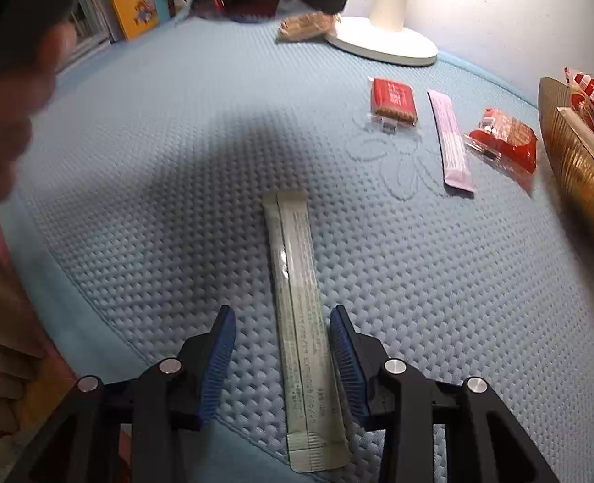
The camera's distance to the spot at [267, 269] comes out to 0.15 m.
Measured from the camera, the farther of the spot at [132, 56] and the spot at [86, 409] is the spot at [132, 56].
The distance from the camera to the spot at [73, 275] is 0.14 m.
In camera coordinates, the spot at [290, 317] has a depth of 0.13 m.
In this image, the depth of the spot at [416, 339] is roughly 0.13 m.
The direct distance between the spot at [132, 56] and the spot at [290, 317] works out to 0.49 m.
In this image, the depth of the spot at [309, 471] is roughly 0.10 m.
